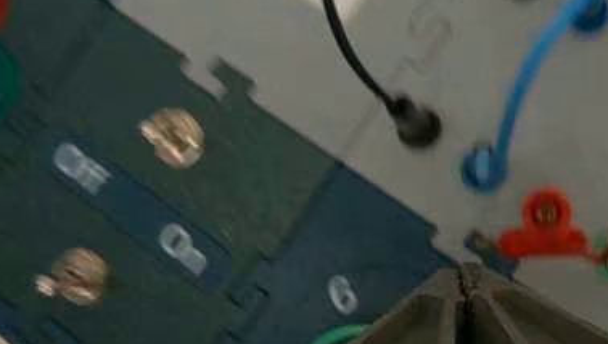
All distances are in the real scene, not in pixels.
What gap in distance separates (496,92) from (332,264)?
71 millimetres

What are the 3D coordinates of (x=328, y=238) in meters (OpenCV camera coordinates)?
(0.008, 0.020, 0.209)

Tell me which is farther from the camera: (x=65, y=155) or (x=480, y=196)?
(x=65, y=155)

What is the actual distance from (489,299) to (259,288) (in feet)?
0.372

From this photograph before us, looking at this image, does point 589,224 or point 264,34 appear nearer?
point 589,224

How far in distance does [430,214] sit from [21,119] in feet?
0.466

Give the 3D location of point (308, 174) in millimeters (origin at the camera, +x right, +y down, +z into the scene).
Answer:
(2, 1, 213)

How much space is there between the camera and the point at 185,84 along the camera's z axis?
230 millimetres

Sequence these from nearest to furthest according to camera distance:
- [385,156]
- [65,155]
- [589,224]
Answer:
1. [589,224]
2. [385,156]
3. [65,155]

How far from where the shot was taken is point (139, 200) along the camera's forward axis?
0.230 m

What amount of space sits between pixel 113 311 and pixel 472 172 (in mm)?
121

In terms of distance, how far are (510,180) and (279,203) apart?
0.071 m

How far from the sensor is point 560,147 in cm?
19.0

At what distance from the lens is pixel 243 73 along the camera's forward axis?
0.225 m

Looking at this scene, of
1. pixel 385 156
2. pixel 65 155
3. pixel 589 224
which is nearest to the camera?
pixel 589 224

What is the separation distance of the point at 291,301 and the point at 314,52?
3.05 inches

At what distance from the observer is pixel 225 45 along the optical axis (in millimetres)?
228

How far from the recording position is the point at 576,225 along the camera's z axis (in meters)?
0.186

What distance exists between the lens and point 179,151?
0.743ft

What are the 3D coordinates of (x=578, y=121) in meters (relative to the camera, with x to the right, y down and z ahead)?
(0.080, -0.015, 0.189)

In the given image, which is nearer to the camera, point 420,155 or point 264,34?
point 420,155

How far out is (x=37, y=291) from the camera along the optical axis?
238 mm

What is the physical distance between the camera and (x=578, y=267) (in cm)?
18.4
